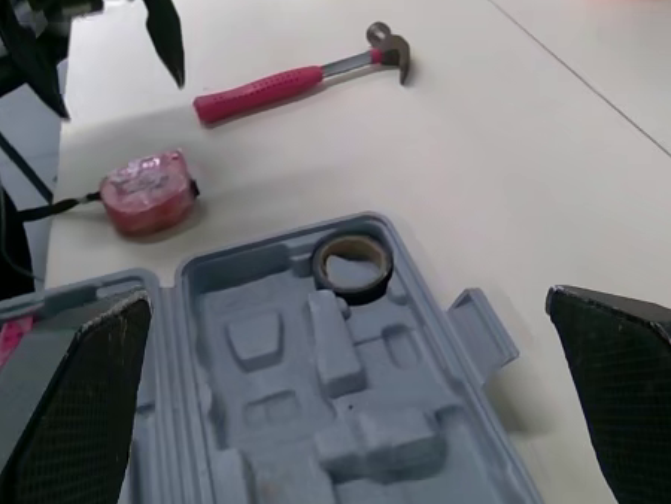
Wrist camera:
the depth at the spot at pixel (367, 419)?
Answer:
9.8 inches.
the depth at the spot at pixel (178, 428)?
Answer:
9.6 inches.
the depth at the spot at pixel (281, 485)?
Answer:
9.1 inches.
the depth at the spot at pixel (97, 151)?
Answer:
16.8 inches.
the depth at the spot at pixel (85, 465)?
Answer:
2.7 inches.
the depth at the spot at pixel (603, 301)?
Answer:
3.5 inches.
